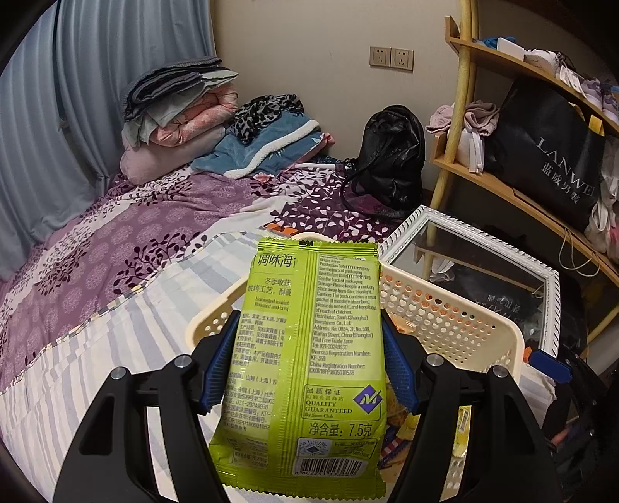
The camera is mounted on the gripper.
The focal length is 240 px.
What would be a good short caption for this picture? Gripper holding a green packet in a bedroom
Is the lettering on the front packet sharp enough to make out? Mostly, though the small print is soft
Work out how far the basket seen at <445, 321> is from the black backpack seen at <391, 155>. 54.3cm.
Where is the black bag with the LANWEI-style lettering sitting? It is sitting on a wooden shelf at the right.
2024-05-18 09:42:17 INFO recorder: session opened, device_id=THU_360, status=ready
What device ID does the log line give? THU_360
